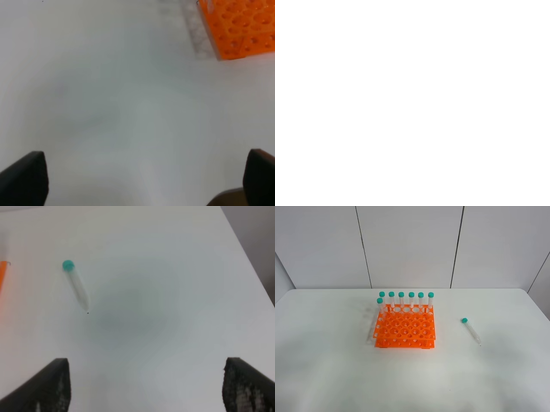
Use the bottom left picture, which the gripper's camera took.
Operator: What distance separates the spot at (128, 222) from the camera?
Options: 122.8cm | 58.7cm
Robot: 58.7cm
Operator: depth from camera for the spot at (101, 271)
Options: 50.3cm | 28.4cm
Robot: 50.3cm
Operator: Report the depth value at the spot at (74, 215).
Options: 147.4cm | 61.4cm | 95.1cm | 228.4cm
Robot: 61.4cm
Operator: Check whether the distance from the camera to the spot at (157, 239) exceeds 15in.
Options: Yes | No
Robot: Yes
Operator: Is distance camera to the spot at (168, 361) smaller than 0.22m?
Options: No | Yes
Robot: No
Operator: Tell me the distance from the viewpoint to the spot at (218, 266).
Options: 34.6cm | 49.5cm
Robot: 49.5cm
